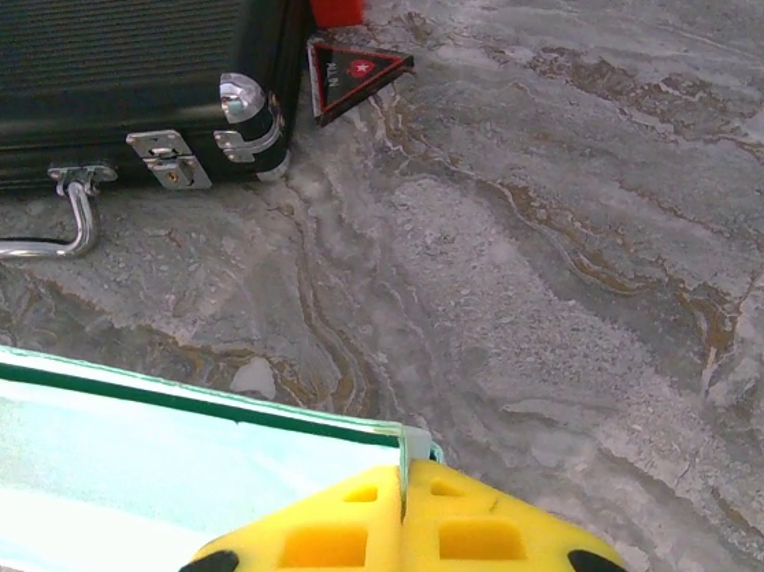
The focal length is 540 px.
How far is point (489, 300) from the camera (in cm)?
24.2
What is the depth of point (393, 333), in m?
0.241
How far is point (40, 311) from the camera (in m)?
0.270
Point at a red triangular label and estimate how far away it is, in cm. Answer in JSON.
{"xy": [347, 73], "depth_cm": 31.1}
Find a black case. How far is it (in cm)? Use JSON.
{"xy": [115, 73], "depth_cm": 24.6}
